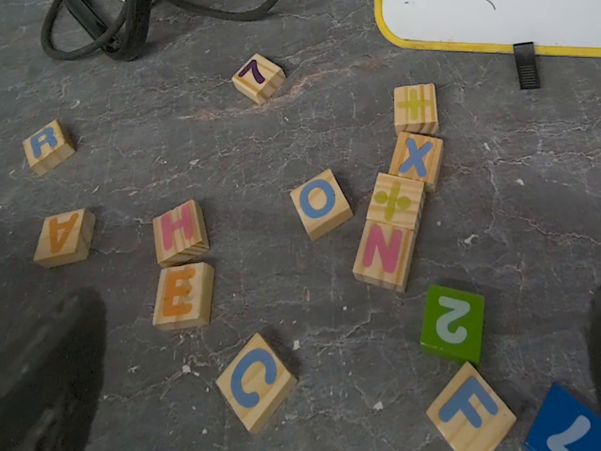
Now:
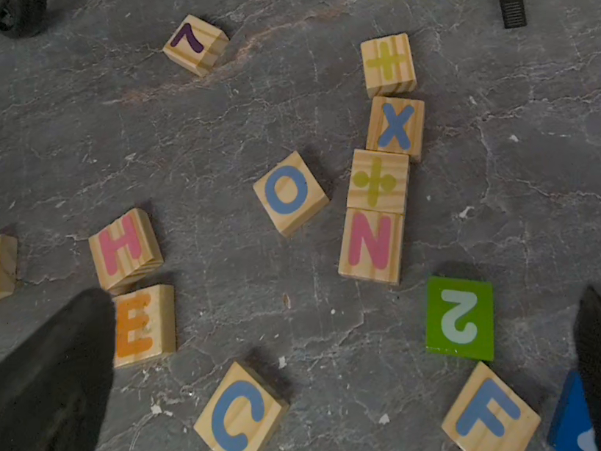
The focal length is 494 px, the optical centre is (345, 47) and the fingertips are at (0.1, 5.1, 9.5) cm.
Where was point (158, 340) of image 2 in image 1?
[197, 307]
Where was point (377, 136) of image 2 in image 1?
[399, 164]
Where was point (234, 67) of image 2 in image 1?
[287, 99]
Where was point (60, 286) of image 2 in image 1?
[123, 258]
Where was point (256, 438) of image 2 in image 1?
[266, 397]
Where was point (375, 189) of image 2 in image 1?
[392, 207]
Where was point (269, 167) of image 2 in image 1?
[305, 181]
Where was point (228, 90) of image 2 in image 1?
[279, 117]
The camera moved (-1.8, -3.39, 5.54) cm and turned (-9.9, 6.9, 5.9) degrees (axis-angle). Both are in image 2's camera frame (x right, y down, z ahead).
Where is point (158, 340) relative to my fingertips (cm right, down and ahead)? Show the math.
Match in image 1: (197, 307)
Lens distortion: small
With the camera's turn undone = (197, 307) rotated by (9.9, -6.9, -5.9) degrees = (166, 230)
Disparity in y = 230 − 340 = -110 px
Pixels from centre = 230 − 47 = 183 px
Depth = (focal length × move down − pixels from centre × move ahead) / disparity = (494 × (-3.39) − 183 × 5.54) / (-110) = (-1674.66 − 1013.82) / (-110) = -2688.48 / (-110) = 24.4 cm
Right of the camera ≈ -9.3 cm
Down from the camera ≈ 13.6 cm
Offset = (right, down, depth) − fingertips = (-9.3, 13.6, 24.4) − (0.1, 5.1, 9.5) = (-9.4, 8.5, 14.9) cm
Is that point where the fingertips would close? no
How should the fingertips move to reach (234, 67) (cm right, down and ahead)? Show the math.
Match in image 1: (287, 99)
Lens distortion: small, but non-square pixels can throw off triangulation
Estimated depth ≈ 32.9 cm
Right of the camera = (x − centre x) × depth / focal length = (234 − 345) × 32.9 / 494 = -7.4 cm
Down from the camera = (y − centre y) × depth / focal length = (67 − 47) × 32.9 / 494 = 1.3 cm
Offset = (right, down, depth) − fingertips = (-7.4, 1.3, 32.9) − (0.1, 5.1, 9.5) = (-7.5, -3.8, 23.4) cm
Is that point where the fingertips would close? no
